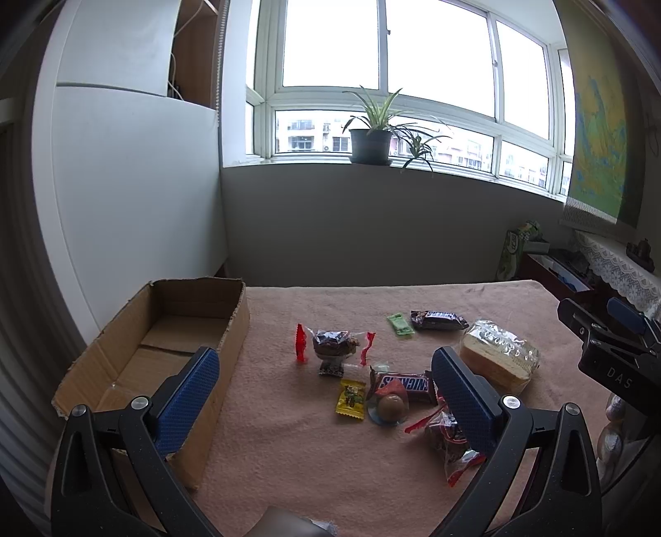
Seen from the camera, of the dark chocolate bar at (440, 319) and the yellow candy at (351, 396) the further one is the dark chocolate bar.
Measured point to point, the yellow candy at (351, 396) and the dark chocolate bar at (440, 319) are 0.180 m apart.
From the camera's viewpoint, the farther of the spot at pixel (267, 282) and the spot at pixel (190, 250) is the spot at pixel (267, 282).
